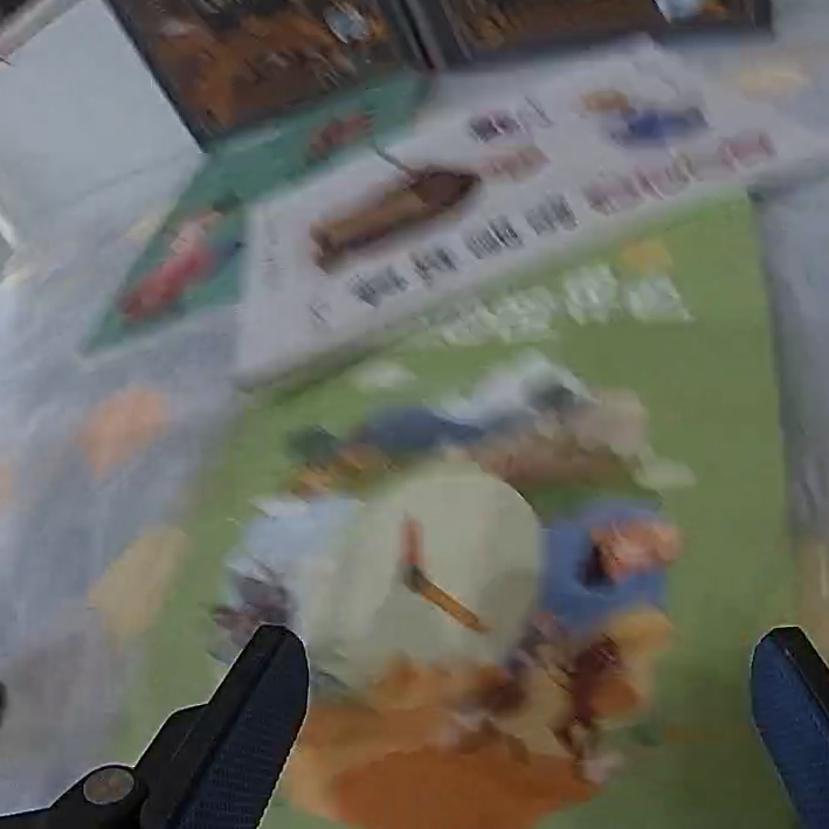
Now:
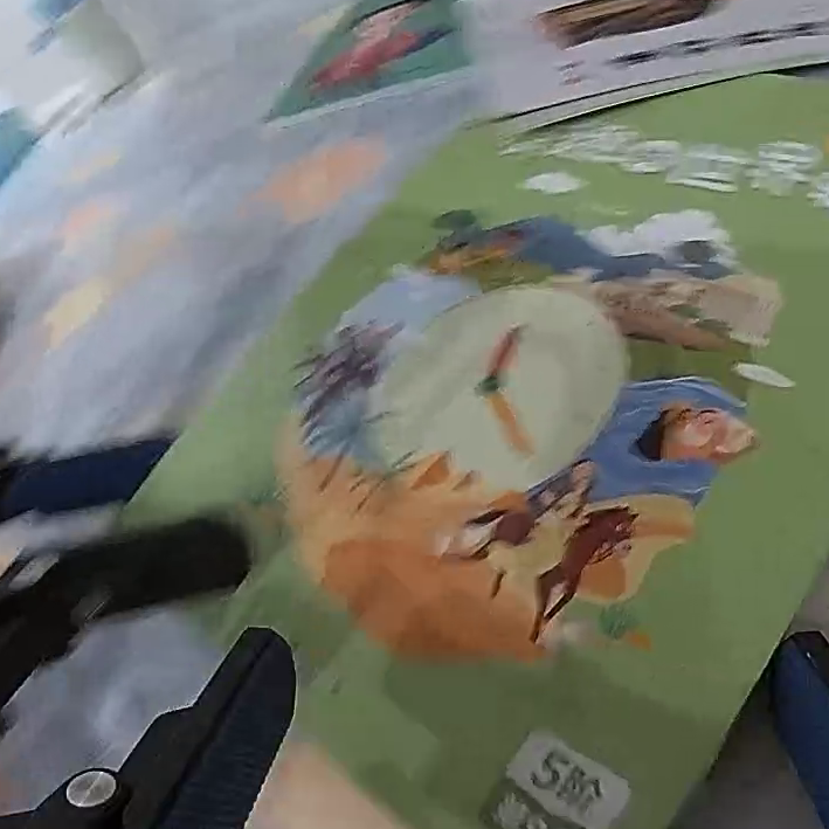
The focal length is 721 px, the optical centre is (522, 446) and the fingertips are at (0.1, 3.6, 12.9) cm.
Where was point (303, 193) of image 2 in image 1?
[107, 450]
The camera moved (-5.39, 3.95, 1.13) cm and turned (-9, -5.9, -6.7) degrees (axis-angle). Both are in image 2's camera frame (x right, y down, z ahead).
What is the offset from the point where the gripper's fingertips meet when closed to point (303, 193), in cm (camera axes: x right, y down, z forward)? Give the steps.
Match in image 1: (107, 450)
Lens distortion: too large to triangulate
Depth ≈ 26.4 cm
Right of the camera ≈ -8.7 cm
Down from the camera ≈ -10.1 cm
Offset = (right, down, depth) - fingertips = (-8.7, -10.1, 26.4) - (0.1, 3.6, 12.9) = (-8.8, -13.7, 13.5) cm
Between the fingers? no
